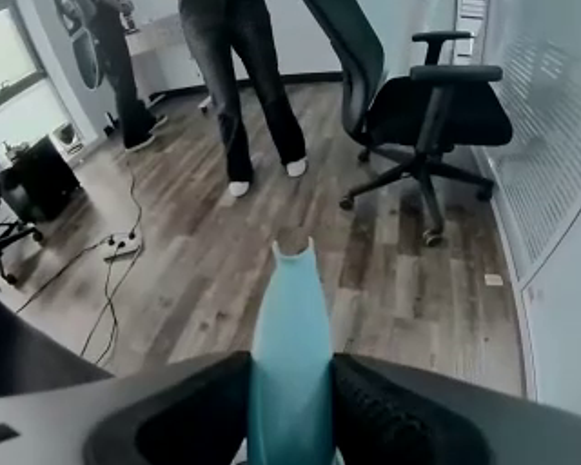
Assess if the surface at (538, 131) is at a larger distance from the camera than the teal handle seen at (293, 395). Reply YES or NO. YES.
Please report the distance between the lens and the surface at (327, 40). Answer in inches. Looks like 87.1 inches.
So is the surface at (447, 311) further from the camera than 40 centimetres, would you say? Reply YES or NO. YES.
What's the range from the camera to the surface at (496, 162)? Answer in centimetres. The surface at (496, 162) sits about 107.8 centimetres away.
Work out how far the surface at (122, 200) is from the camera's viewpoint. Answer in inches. 64.2 inches or so.
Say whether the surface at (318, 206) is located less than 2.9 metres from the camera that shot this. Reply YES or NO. YES.
